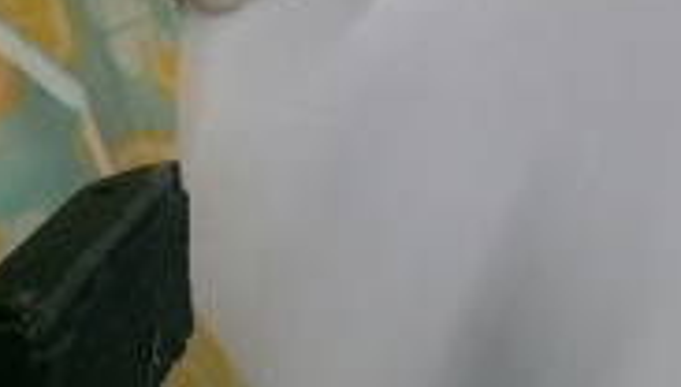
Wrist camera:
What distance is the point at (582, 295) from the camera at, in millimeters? about 190 mm
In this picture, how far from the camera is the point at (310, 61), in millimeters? about 226 mm
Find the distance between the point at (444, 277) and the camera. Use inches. about 7.6 in
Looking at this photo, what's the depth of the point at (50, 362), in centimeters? about 6.8 cm
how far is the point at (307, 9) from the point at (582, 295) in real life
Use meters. about 0.113 m
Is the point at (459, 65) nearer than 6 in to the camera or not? no
